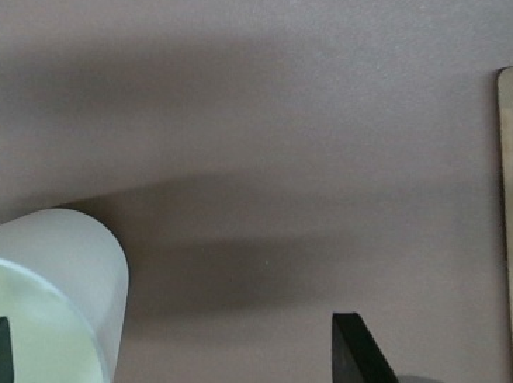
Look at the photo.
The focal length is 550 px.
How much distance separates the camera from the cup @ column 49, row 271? About 15.1 centimeters
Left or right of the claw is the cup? Left
